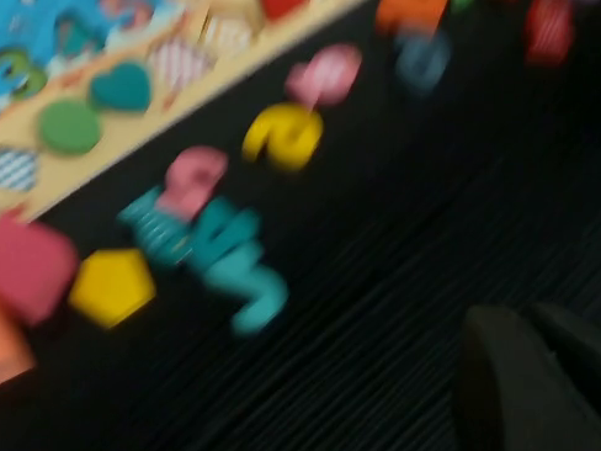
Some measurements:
**Question:** Poking the yellow pentagon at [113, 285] so it moves away from the image's vertical centre line: right or left side?
A) left B) right
**Answer:** B

**Question:** If someone blew on the yellow pentagon from the side facing the middle of the photo, which way would it drift in the image, right or left?
A) right B) left
**Answer:** B

